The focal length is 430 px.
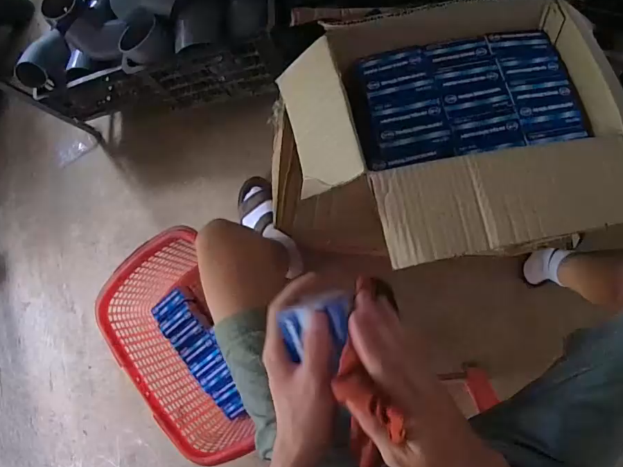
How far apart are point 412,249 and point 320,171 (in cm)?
16.7

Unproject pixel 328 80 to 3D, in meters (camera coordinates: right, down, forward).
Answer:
(0.021, -0.195, 0.515)

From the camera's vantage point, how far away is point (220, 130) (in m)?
1.121

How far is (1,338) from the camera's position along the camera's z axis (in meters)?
1.151

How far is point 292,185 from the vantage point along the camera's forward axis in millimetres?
681

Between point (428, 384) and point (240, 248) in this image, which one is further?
point (240, 248)

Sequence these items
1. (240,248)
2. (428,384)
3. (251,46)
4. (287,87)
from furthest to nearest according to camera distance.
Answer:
(251,46)
(287,87)
(240,248)
(428,384)

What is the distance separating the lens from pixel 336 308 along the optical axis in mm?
320

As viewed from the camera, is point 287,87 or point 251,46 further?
point 251,46

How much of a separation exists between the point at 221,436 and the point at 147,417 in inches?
11.96

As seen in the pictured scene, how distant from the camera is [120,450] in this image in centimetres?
100.9

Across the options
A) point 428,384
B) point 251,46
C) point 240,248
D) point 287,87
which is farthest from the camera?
point 251,46

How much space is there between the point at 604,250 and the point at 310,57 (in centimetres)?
59.1

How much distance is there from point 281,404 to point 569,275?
25.14 inches

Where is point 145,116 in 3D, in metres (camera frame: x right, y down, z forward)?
(-0.482, -0.345, 1.146)

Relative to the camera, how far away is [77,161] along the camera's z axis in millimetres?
1159

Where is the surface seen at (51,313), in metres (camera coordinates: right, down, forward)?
(-0.796, 0.230, 1.106)

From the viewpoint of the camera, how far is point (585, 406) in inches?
16.10

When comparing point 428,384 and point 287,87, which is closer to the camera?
point 428,384

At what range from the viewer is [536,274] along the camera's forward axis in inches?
33.26

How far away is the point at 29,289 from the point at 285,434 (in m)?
1.204

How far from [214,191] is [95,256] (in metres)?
0.393

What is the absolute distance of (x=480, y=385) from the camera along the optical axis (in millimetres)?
756
